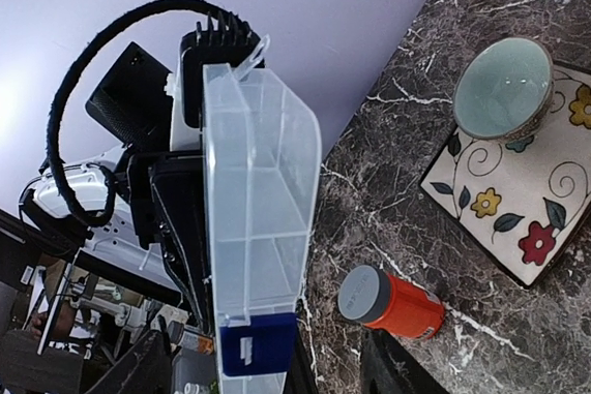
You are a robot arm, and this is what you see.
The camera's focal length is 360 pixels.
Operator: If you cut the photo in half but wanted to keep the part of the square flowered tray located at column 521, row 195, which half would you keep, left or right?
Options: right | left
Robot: right
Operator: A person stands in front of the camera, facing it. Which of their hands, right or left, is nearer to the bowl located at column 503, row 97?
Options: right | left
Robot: left
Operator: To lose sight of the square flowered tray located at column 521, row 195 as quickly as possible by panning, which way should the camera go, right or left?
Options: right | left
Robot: left
